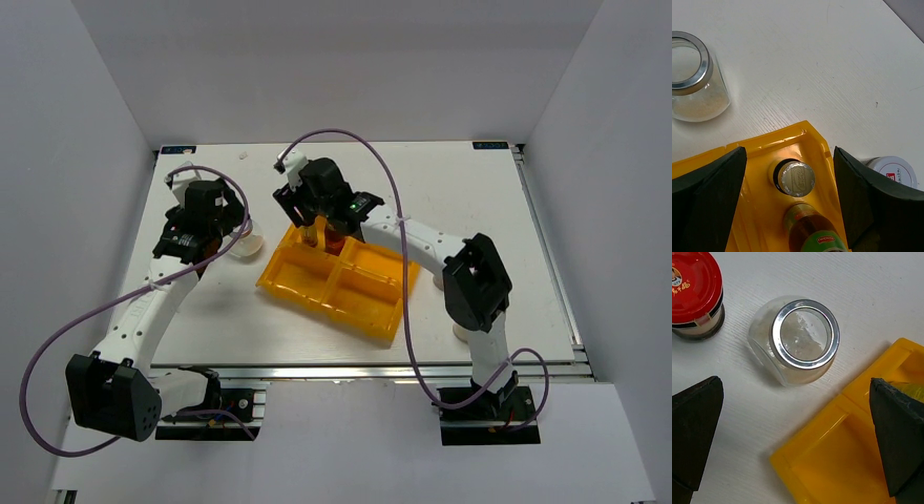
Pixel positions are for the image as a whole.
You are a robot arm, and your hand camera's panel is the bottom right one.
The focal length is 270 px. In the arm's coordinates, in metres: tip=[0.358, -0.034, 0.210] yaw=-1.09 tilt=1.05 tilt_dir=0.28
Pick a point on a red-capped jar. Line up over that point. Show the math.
Red-capped jar: pixel (674, 280)
Going straight down, the gripper lands at: (752, 385)
Offset right in the image ≈ -0.075 m
Offset up in the image ≈ 0.076 m
Image right, in the arm's axes = (cos(yaw), sin(yaw)) = (cos(-1.09), sin(-1.09)) = (0.462, -0.887)
Image up, in the arm's axes = (-sin(yaw), cos(yaw)) = (0.887, 0.462)
Move = offset right * image right + offset up * image up = -0.075 * (0.462, -0.887) + 0.076 * (0.887, 0.462) = (0.033, 0.102) m
New position = tip + move = (0.358, -0.034) + (0.033, 0.102) = (0.391, 0.068) m
Distance to move = sqrt(0.033^2 + 0.102^2) = 0.107 m
Already lined up (within 0.02 m)? 0.107 >= 0.02, so no
